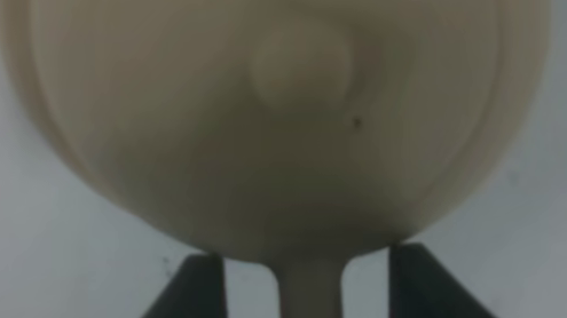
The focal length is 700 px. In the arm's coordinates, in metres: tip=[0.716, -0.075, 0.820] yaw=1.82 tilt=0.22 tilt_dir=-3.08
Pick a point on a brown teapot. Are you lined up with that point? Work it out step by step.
Brown teapot: pixel (283, 47)
Spot straight below the gripper: (280, 243)
Offset right in the picture ~ 0.000 m
Offset up in the picture ~ 0.038 m
Picture right, in the arm's axes = (cos(yaw), sin(yaw)) = (cos(1.82), sin(1.82)) = (-0.247, 0.969)
Picture up, in the arm's axes = (-sin(yaw), cos(yaw)) = (-0.969, -0.247)
Move = offset right * picture right + offset up * picture up = 0.000 * (-0.247, 0.969) + 0.038 * (-0.969, -0.247) = (-0.037, -0.009) m
New position = tip + move = (0.716, -0.075) + (-0.037, -0.009) = (0.679, -0.084) m
Length of the move = sqrt((-0.037)**2 + (-0.009)**2) = 0.038 m
Lined up (within 0.02 m)? 0.038 >= 0.02, so no
